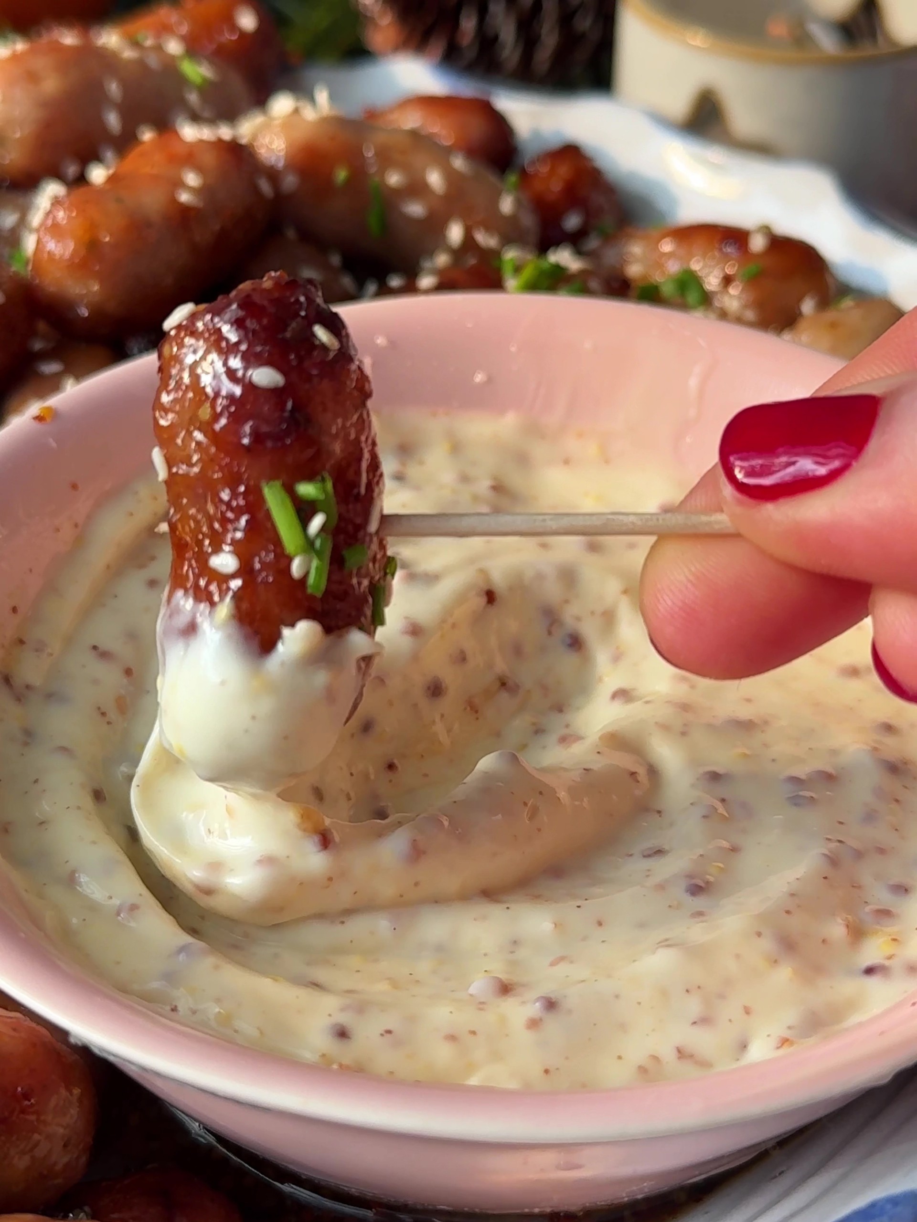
Q1. So how far away from us is the green herb garnish at (285, 518) in this picture (centimetres)?
A1. About 21.0cm.

Q2. For this image, determine the depth of the glazed sausage at (261, 439). Answer in centimetres.
A2. I'd say 21.1cm.

Q3. Could you estimate how far pixel (575, 806) is from the camera (centimetres)?
A3. Roughly 24.5cm from the viewpoint.

Q4. I'd like to know the distance between the green herb garnish at (285, 518) and the glazed sausage at (261, 439). Answer in centimetres.
A4. 0.8cm or so.

Q5. How far back from the lens is pixel (301, 846) (centimetres)?
A5. The camera is 23.0cm from pixel (301, 846).

